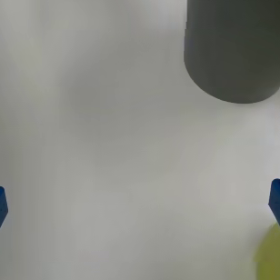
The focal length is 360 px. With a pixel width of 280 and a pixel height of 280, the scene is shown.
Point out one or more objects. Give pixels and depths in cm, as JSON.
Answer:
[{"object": "gray bin", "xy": [234, 42], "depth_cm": 39.2}]

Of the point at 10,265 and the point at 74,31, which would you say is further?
the point at 74,31

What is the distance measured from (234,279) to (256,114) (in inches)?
8.49

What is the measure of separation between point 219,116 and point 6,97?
0.299 meters

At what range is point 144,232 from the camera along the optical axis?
0.427 m

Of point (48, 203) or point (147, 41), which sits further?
point (147, 41)

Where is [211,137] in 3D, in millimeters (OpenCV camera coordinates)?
(95, -4, 484)

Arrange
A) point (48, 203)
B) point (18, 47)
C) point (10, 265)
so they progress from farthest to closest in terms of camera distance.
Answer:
1. point (18, 47)
2. point (48, 203)
3. point (10, 265)

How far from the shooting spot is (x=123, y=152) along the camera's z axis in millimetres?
469

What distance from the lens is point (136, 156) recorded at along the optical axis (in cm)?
46.7

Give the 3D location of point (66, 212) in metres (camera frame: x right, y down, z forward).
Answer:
(-0.086, 0.083, 0.432)

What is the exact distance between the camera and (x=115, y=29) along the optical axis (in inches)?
22.08

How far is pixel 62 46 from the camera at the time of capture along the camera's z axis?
0.541 metres

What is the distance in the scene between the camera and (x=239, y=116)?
499 millimetres

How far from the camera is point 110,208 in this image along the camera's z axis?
1.434ft

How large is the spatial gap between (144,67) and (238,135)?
169mm

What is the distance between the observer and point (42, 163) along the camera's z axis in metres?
0.456

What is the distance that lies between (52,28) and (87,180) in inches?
10.31
